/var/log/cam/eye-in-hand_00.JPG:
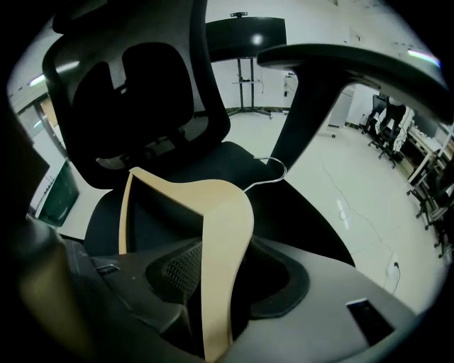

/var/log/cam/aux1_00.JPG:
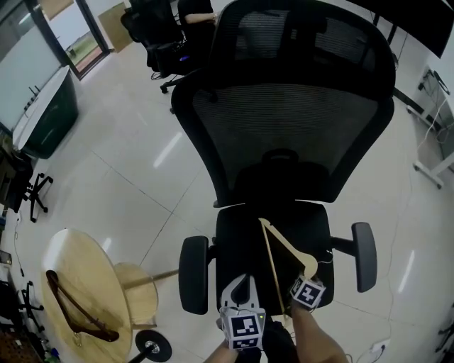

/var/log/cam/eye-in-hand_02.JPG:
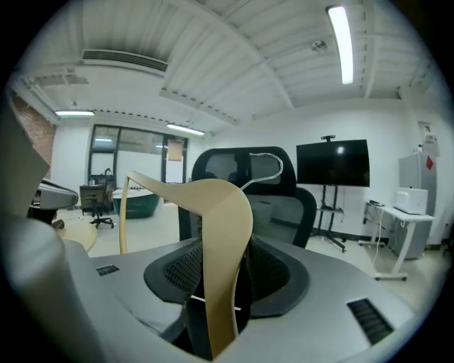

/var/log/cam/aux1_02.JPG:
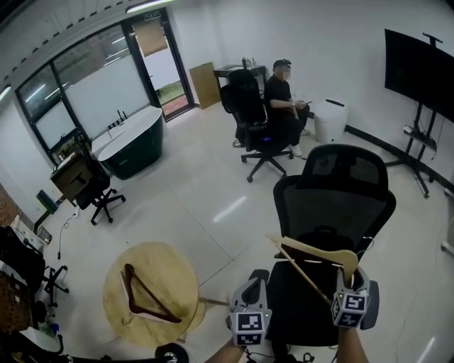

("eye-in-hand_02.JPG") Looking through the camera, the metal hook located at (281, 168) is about 0.35 meters away.
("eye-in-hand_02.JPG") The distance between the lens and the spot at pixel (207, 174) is 0.40 meters.
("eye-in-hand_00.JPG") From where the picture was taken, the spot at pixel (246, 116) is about 2.00 meters away.
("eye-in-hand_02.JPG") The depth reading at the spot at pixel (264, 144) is 2.95 meters.
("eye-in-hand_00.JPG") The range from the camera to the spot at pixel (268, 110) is 2.16 meters.
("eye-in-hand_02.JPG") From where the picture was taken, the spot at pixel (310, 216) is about 0.31 meters away.
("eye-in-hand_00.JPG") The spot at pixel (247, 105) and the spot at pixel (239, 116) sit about 0.45 meters from each other.
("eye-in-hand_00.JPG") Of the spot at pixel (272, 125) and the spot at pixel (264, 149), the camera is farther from the spot at pixel (272, 125).
